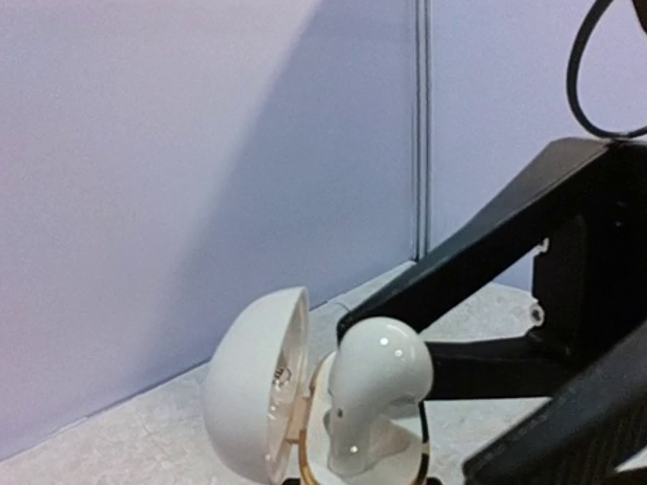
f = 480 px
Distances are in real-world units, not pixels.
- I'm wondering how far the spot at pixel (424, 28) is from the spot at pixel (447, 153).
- roughly 0.277 meters
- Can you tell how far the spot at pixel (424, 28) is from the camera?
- roughly 0.935 meters
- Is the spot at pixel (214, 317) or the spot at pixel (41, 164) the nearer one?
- the spot at pixel (41, 164)
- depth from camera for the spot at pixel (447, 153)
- roughly 0.992 meters
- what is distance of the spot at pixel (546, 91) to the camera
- roughly 0.792 meters
